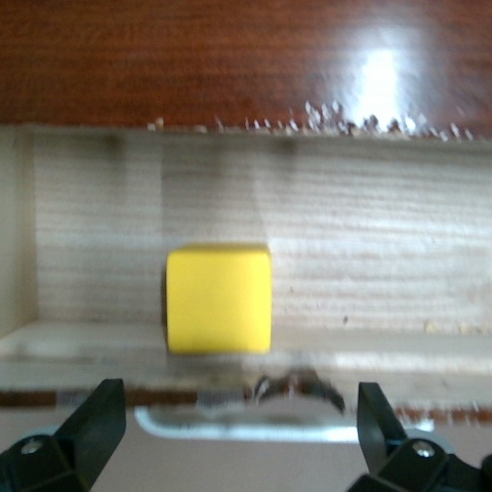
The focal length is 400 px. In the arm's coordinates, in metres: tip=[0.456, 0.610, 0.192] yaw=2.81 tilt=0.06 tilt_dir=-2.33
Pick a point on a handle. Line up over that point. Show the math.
Handle: at (280, 423)
Where the gripper would land: (246, 371)
Offset right in the image: about 0.017 m
Offset up in the image: about -0.041 m
Image right, in the arm's axes = (cos(yaw), sin(yaw)) = (cos(2.81), sin(2.81)) = (-0.946, 0.326)
Image up, in the arm's axes = (-sin(yaw), cos(yaw)) = (-0.326, -0.946)
Move = offset right * image right + offset up * image up = 0.017 * (-0.946, 0.326) + (-0.041) * (-0.326, -0.946) = (-0.003, 0.044) m
Goal = tip + move = (0.456, 0.610) + (-0.003, 0.044) = (0.453, 0.654) m
Distance to move = sqrt((-0.003)^2 + 0.044^2) = 0.044 m
Lined up before the move (within 0.02 m)? 0.044 >= 0.02, so no
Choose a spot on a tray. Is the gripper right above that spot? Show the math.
Tray: at (370, 226)
Where the gripper would land: (246, 371)
Offset right in the image: about 0.072 m
Offset up in the image: about 0.067 m
Image right, in the arm's axes = (cos(yaw), sin(yaw)) = (cos(2.81), sin(2.81)) = (-0.946, 0.326)
Image up, in the arm's axes = (-sin(yaw), cos(yaw)) = (-0.326, -0.946)
Move = offset right * image right + offset up * image up = 0.072 * (-0.946, 0.326) + 0.067 * (-0.326, -0.946) = (-0.090, -0.040) m
Goal = tip + move = (0.456, 0.610) + (-0.090, -0.040) = (0.366, 0.570) m
Distance to move = sqrt((-0.090)^2 + (-0.040)^2) = 0.098 m
Lined up (within 0.02 m)? 0.098 >= 0.02, so no
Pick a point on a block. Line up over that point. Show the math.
Block: at (218, 299)
Where the gripper would land: (246, 371)
Offset right in the image: about -0.013 m
Offset up in the image: about 0.034 m
Image right, in the arm's axes = (cos(yaw), sin(yaw)) = (cos(2.81), sin(2.81)) = (-0.946, 0.326)
Image up, in the arm's axes = (-sin(yaw), cos(yaw)) = (-0.326, -0.946)
Move = offset right * image right + offset up * image up = -0.013 * (-0.946, 0.326) + 0.034 * (-0.326, -0.946) = (0.001, -0.036) m
Goal = tip + move = (0.456, 0.610) + (0.001, -0.036) = (0.457, 0.574) m
Distance to move = sqrt(0.001^2 + (-0.036)^2) = 0.036 m
Lined up before the move (within 0.02 m)? 0.036 >= 0.02, so no
